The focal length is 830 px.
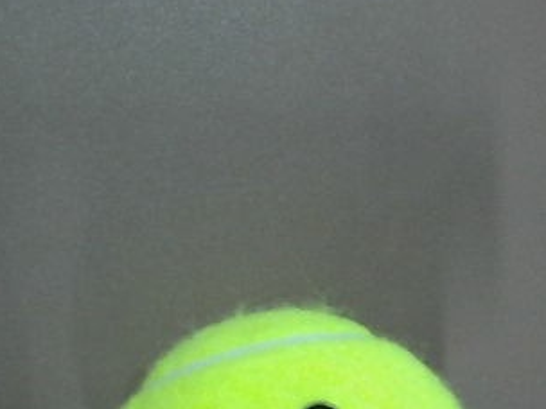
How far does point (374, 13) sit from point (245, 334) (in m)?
0.08

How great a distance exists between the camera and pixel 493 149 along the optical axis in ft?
0.65

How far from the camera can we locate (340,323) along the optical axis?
152mm

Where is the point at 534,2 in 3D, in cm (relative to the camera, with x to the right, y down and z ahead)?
(6.2, -4.8, 19.9)

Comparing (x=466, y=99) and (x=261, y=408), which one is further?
(x=466, y=99)

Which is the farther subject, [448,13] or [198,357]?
[448,13]

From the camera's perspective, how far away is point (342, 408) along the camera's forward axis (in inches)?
5.27

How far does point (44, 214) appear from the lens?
6.89 inches

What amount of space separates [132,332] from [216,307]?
0.02 m

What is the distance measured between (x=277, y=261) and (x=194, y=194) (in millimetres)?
24

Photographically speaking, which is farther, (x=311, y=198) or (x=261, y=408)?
(x=311, y=198)

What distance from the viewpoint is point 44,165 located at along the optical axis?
0.17 metres

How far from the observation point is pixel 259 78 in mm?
184

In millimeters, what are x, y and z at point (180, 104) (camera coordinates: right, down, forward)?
(-20, -22, 180)

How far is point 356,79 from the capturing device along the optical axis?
0.621ft

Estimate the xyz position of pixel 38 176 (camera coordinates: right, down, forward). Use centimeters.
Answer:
(-5.0, -0.6, 17.4)

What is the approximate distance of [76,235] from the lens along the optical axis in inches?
6.96

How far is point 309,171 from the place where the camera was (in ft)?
0.62

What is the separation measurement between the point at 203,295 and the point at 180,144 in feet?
0.11

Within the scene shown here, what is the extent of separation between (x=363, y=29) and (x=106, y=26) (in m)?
0.06

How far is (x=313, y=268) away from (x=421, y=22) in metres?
0.06

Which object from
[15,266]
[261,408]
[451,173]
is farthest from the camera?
[451,173]

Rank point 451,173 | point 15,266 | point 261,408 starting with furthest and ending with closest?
1. point 451,173
2. point 15,266
3. point 261,408
